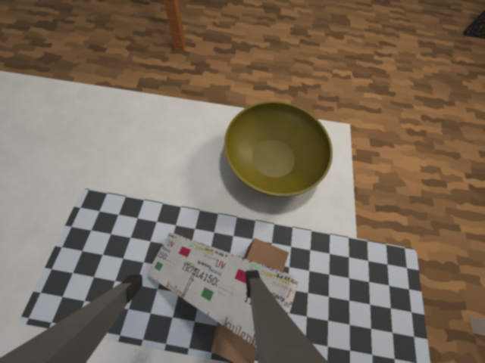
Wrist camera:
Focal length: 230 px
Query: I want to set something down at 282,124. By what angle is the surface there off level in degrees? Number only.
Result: 35
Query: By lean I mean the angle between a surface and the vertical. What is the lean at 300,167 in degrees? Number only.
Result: 64
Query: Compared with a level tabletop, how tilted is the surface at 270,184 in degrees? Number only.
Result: 31
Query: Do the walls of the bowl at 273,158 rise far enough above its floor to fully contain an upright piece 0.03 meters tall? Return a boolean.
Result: true
